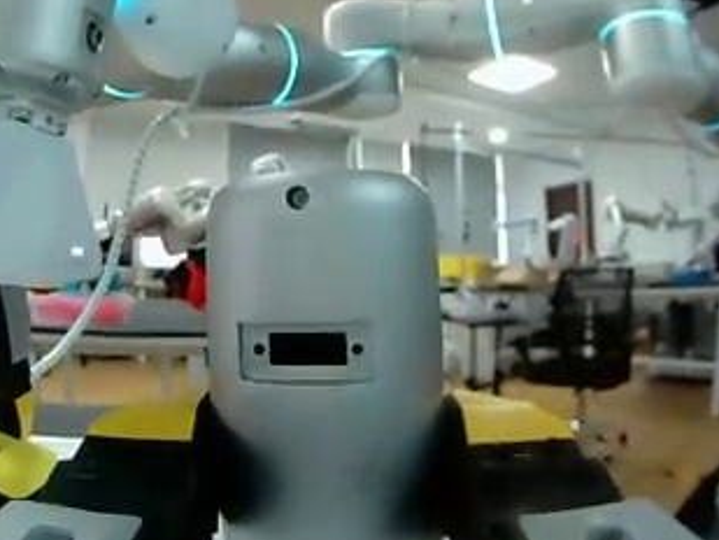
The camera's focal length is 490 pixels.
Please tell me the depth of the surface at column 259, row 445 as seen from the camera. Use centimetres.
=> Roughly 8.7 centimetres from the viewpoint.
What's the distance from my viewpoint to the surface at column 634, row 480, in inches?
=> The surface at column 634, row 480 sits about 67.0 inches away.
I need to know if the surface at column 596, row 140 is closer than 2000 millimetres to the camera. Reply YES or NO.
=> NO
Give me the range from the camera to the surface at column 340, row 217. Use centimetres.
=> I'd say 8.6 centimetres.
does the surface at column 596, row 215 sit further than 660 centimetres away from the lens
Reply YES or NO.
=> NO
